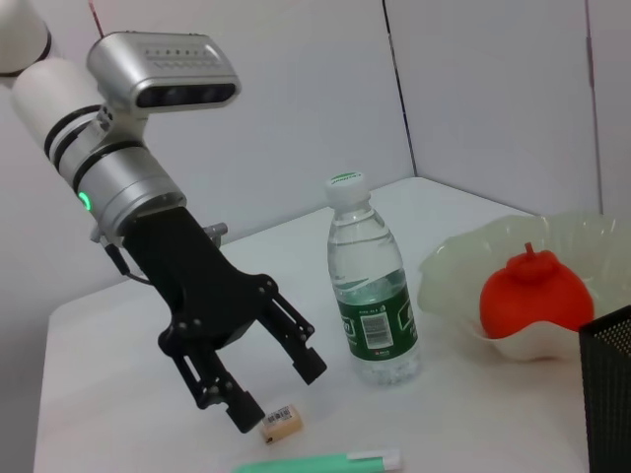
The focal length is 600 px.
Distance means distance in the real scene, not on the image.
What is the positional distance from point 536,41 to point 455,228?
24.0cm

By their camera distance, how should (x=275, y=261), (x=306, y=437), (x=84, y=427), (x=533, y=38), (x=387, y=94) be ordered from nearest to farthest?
1. (x=306, y=437)
2. (x=84, y=427)
3. (x=533, y=38)
4. (x=275, y=261)
5. (x=387, y=94)

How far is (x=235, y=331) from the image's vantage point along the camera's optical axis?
37.7 cm

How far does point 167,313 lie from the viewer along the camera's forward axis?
73.4 cm

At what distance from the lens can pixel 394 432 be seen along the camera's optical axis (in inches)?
17.57

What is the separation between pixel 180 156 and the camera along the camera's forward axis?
856 mm

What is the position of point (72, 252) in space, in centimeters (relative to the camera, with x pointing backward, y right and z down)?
(-84.6, -35.1, 2.1)

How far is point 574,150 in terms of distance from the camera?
63.1 centimetres

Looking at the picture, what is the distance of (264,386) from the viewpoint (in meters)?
0.541

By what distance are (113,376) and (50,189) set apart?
1.047 ft

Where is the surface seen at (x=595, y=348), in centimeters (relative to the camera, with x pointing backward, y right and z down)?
(-31.7, 14.3, 5.8)

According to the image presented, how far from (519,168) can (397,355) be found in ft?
1.152

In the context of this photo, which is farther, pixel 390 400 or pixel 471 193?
pixel 471 193

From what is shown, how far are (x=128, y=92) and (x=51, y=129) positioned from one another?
0.315 ft

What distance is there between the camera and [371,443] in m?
0.441

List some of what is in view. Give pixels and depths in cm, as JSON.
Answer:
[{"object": "bottle", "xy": [370, 286], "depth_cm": 46.4}, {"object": "eraser", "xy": [278, 423], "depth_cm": 47.0}, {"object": "orange", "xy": [537, 290], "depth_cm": 47.6}]

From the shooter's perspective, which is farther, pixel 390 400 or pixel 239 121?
pixel 239 121

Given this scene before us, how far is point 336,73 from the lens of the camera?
0.893m
